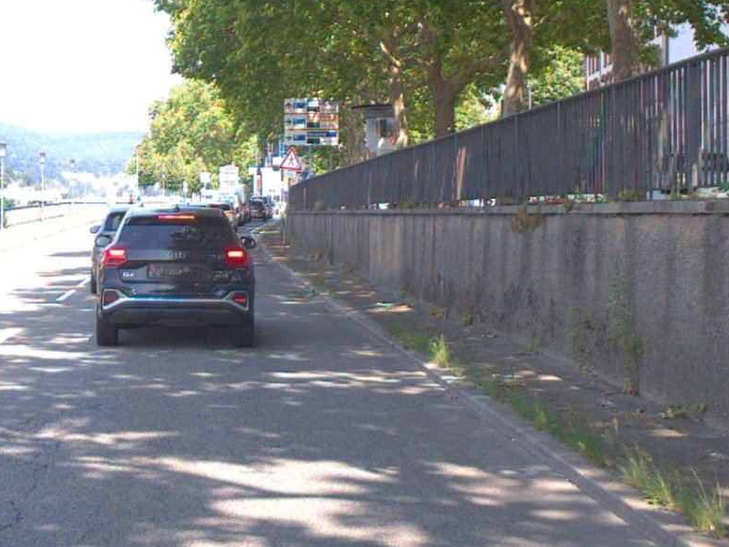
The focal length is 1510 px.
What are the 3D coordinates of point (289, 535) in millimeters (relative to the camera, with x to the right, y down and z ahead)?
(-360, 1187, 7212)

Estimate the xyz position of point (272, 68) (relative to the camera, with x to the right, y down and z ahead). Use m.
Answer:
(-3.21, -6.82, 52.48)

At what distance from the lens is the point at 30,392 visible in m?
12.2

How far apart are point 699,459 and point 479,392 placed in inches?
137

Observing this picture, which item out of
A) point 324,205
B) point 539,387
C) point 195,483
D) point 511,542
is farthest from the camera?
point 324,205

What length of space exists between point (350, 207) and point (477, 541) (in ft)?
87.6

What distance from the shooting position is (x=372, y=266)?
29.9 meters

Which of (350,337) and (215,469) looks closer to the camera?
(215,469)

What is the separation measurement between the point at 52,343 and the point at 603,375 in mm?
6925

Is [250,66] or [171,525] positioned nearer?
[171,525]

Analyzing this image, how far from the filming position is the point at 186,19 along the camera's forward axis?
5281 centimetres

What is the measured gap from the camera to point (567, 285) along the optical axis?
14.4m

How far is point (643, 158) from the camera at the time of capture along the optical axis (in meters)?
12.7

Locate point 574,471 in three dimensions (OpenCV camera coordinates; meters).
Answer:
(1.22, 1.10, 9.02)

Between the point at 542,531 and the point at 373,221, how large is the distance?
22.4 meters

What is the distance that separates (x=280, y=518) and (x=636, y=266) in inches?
213

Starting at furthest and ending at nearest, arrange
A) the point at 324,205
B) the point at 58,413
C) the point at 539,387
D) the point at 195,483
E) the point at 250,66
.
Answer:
1. the point at 250,66
2. the point at 324,205
3. the point at 539,387
4. the point at 58,413
5. the point at 195,483

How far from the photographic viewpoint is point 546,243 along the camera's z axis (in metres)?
15.3

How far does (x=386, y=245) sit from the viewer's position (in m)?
27.8

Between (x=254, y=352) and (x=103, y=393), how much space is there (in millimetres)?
3905

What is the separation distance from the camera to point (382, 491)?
8.47 metres

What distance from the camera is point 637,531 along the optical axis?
765 cm

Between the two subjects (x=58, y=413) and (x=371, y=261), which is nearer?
(x=58, y=413)
